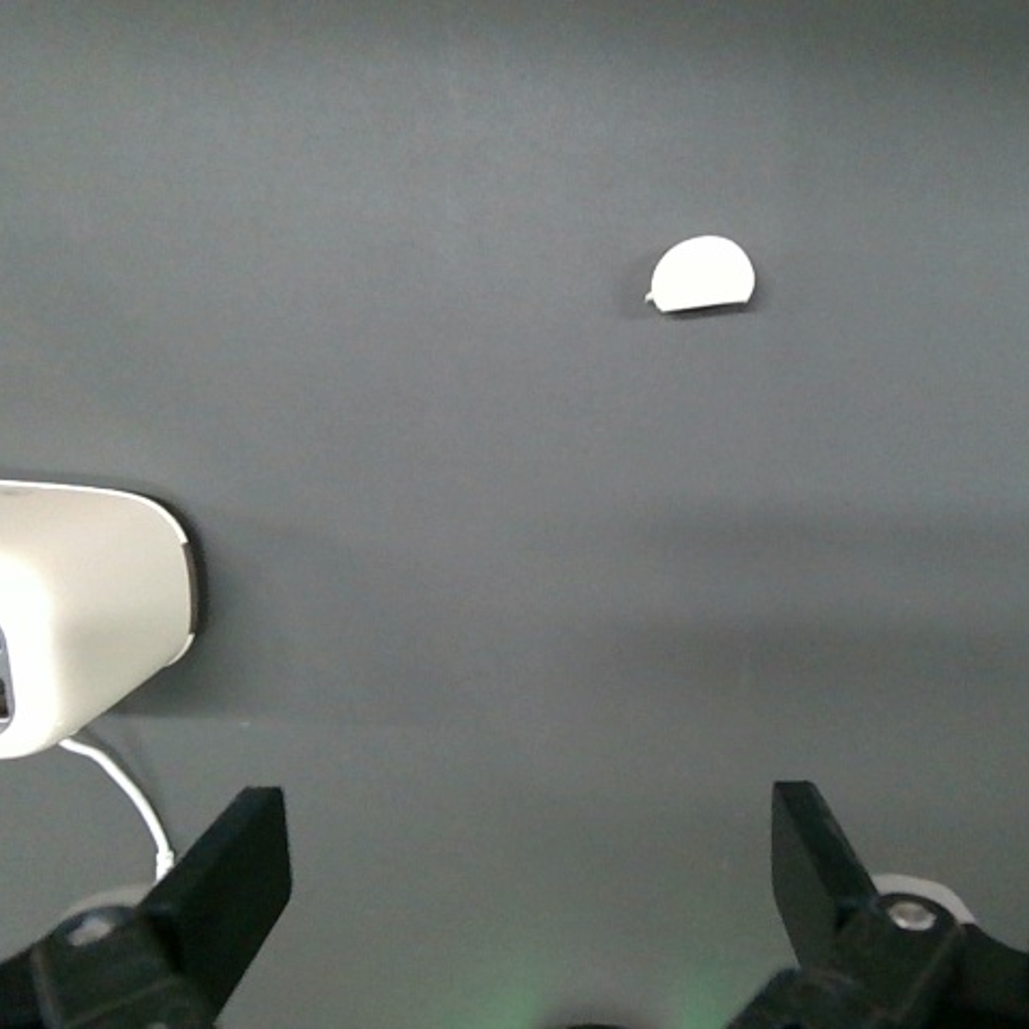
[request] Give me the longest visible dimension of the small white half-round bun @ column 704, row 273. In mm, please. No need to be exact. Just the number.
[reply] 63
[request] Please work out how wide the small white half-round bun @ column 704, row 273 is. In mm, please. No need to be exact. Just the number.
[reply] 43
[request] Find the distance between the small white half-round bun @ column 704, row 273 and the camera. In mm, please. No need to be exact. Just the number.
[reply] 523
